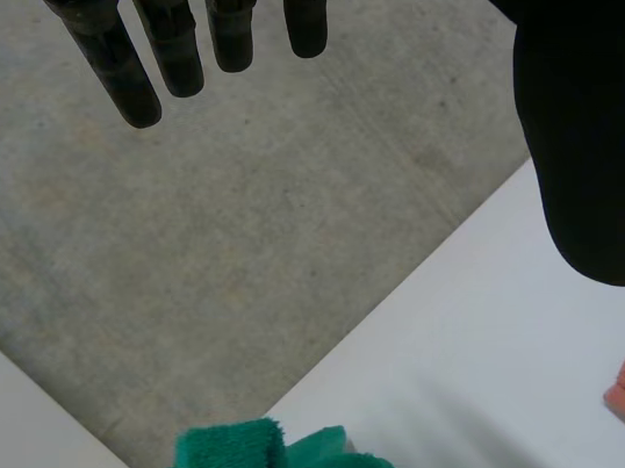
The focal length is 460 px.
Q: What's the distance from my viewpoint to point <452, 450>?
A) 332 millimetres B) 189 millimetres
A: A
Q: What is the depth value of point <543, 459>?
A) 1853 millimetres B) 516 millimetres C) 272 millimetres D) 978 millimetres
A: C
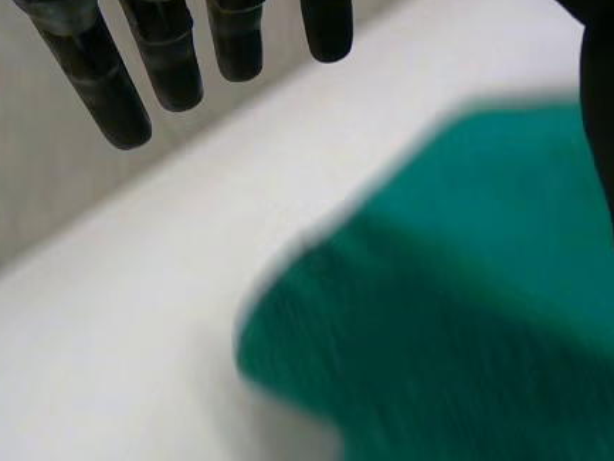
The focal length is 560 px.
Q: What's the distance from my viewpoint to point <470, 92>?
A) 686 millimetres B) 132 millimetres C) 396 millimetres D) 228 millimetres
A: C
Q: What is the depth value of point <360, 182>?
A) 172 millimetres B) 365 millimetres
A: B
